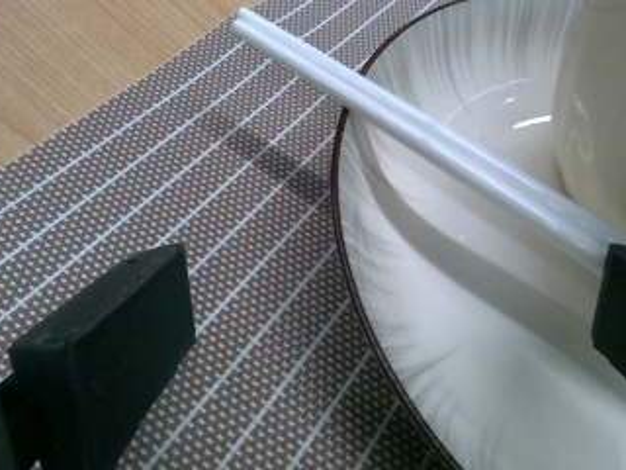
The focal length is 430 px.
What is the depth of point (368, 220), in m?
0.108
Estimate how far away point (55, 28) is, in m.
0.148
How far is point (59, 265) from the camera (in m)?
0.110
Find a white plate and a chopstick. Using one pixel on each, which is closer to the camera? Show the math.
White plate: at (476, 300), depth ≈ 11.5 cm
Chopstick: at (583, 235), depth ≈ 8.7 cm
Compare the depths: 8.7 < 11.5
Answer: chopstick
